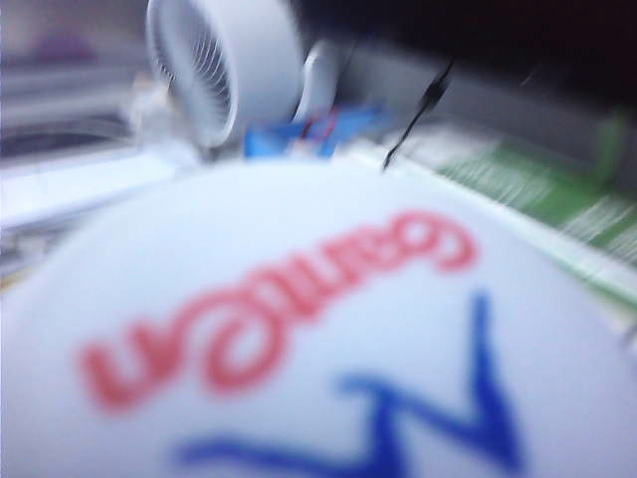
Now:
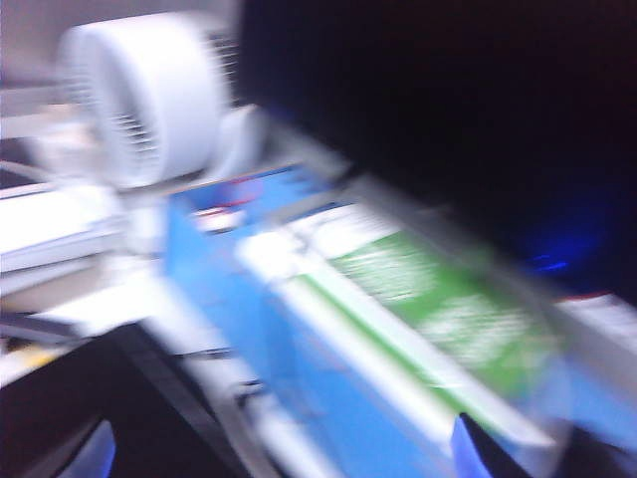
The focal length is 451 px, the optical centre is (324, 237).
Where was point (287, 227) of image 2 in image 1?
[377, 143]
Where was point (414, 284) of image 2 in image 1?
[536, 188]
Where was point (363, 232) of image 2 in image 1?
[466, 144]
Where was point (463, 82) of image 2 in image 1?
out of view
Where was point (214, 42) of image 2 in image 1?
out of view
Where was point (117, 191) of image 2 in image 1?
[204, 148]
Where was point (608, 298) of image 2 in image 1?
out of view
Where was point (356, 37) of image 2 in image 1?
out of view
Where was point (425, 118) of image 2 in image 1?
out of view
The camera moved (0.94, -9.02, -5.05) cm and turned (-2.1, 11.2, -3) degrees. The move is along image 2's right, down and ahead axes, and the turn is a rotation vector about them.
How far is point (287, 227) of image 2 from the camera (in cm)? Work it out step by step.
Match in image 1: (377, 143)
Lens distortion: small
Corrected for the turn = (377, 143) rotated by (2.1, -11.2, 3) degrees = (294, 127)
Shift in y = 127 - 227 = -100 px
Pixels from centre = 127 - 237 = -110 px
Depth = (focal length * move down - pixels from centre * move ahead) / shift = (451 * (-9.02) - (-110) * (-5.05)) / (-100) = (-4068.02 - 555.5) / (-100) = -4623.52 / (-100) = 46.2 cm
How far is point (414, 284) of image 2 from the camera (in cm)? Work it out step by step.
Match in image 1: (536, 188)
Lens distortion: small
Corrected for the turn = (536, 188) rotated by (2.1, -11.2, 3) degrees = (439, 183)
Shift in y = 183 - 284 = -101 px
Pixels from centre = 183 - 237 = -54 px
Depth = (focal length * move down - pixels from centre * move ahead) / shift = (451 * (-9.02) - (-54) * (-5.05)) / (-101) = (-4068.02 - 272.7) / (-101) = -4340.72 / (-101) = 43.0 cm
